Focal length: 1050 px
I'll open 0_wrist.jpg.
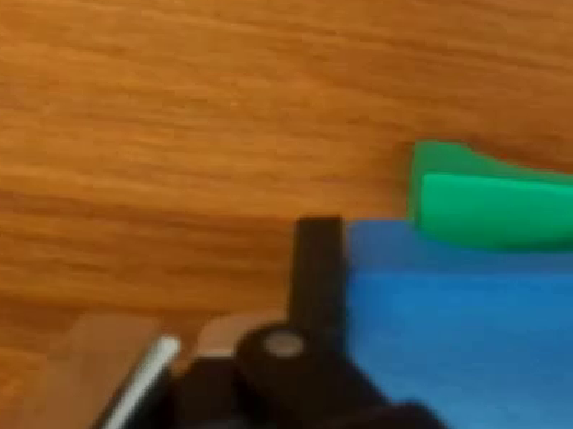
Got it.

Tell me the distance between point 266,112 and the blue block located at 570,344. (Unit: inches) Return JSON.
{"value_in": 3.7}
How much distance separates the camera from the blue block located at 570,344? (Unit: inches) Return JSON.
{"value_in": 6.1}
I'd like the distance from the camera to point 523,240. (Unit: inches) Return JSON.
{"value_in": 7.1}
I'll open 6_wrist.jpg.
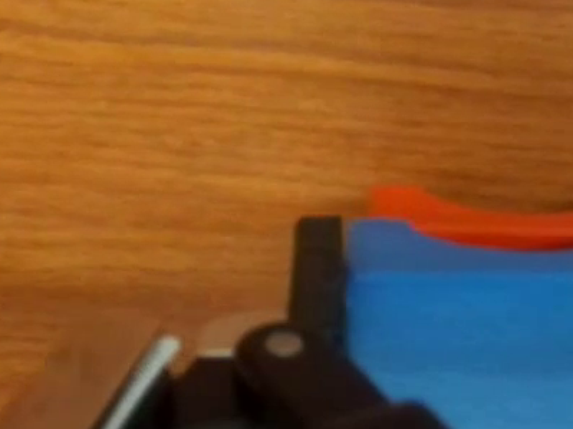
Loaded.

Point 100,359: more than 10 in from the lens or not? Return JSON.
{"value": false}
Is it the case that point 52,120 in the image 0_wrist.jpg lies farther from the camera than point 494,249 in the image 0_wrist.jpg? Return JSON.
{"value": true}
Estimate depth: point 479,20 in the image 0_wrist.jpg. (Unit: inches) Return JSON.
{"value_in": 8.5}
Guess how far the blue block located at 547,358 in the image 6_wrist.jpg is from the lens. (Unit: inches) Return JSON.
{"value_in": 6.1}
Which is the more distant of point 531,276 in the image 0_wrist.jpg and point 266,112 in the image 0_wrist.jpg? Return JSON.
{"value": "point 266,112 in the image 0_wrist.jpg"}
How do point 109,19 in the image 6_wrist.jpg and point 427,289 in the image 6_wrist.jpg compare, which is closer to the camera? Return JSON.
{"value": "point 427,289 in the image 6_wrist.jpg"}
